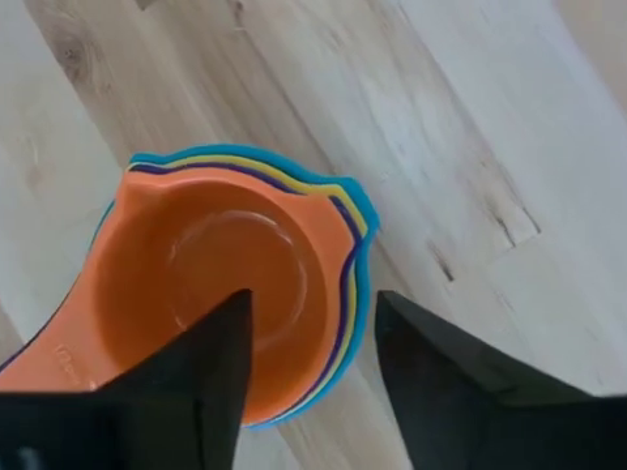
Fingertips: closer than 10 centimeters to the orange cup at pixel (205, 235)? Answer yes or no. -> Yes
